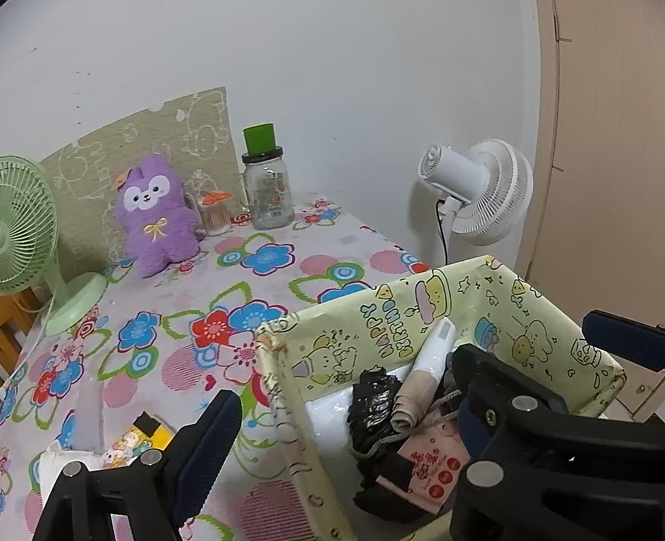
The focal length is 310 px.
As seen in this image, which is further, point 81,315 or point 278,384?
point 81,315

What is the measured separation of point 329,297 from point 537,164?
3.518 ft

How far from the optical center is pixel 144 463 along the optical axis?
6.4 cm

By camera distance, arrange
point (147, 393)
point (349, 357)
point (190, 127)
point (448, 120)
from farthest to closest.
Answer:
1. point (448, 120)
2. point (190, 127)
3. point (147, 393)
4. point (349, 357)

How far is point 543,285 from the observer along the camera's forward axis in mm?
1102

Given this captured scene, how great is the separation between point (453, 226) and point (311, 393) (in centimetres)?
65.6

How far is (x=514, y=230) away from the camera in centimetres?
112.0

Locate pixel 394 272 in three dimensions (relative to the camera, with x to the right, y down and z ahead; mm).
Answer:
(82, 1, 402)

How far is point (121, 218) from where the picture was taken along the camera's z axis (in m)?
0.46

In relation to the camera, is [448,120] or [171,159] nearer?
[171,159]

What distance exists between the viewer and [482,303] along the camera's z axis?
24.5 cm

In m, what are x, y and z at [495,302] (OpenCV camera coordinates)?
(0.135, 0.023, 0.230)

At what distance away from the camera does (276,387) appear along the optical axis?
150 millimetres

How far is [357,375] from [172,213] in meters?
0.43

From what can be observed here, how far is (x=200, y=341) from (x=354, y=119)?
0.59 meters

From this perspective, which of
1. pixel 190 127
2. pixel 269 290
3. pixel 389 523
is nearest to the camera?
pixel 389 523

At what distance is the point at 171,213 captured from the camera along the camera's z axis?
18.80 inches

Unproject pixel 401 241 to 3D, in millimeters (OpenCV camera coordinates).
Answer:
(205, -88, 911)

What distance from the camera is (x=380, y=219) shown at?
83.8cm

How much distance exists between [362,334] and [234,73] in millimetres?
581

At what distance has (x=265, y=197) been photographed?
20.56 inches

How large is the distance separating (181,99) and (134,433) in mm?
571
